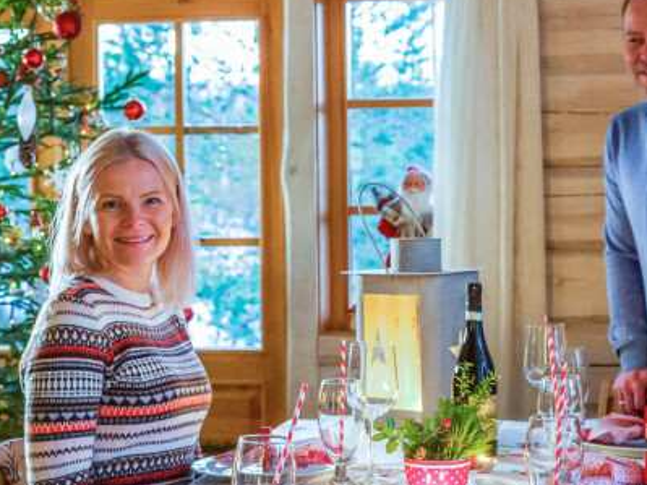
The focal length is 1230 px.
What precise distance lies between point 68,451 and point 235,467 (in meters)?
0.62

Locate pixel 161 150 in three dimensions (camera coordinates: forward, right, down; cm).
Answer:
(250, -32, -18)

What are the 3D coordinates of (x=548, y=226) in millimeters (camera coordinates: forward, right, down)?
(4457, 829, -60)

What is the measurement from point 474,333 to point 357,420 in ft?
1.38

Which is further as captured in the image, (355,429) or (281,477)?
(355,429)

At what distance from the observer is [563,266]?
445cm

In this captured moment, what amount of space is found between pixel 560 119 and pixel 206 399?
2389 millimetres

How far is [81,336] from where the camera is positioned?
7.16ft

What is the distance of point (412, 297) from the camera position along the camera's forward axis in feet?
9.01

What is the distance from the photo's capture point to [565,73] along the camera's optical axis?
4435 mm

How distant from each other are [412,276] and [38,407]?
0.98 metres

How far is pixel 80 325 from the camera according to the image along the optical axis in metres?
2.21

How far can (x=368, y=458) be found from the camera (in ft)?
7.63

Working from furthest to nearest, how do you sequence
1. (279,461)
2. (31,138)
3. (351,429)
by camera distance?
(31,138), (351,429), (279,461)

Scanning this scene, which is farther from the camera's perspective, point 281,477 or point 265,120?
point 265,120

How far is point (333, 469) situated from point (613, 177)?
5.50 feet

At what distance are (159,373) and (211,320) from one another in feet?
8.66

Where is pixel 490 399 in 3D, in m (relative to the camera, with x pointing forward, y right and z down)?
(2.25, 0.31, 0.29)

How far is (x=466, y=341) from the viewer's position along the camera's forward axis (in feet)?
8.60

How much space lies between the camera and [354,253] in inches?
189

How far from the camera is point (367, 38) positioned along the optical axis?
4.79 m

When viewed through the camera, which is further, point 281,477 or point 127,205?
point 127,205

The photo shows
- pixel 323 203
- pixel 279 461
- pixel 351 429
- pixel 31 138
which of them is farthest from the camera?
pixel 323 203
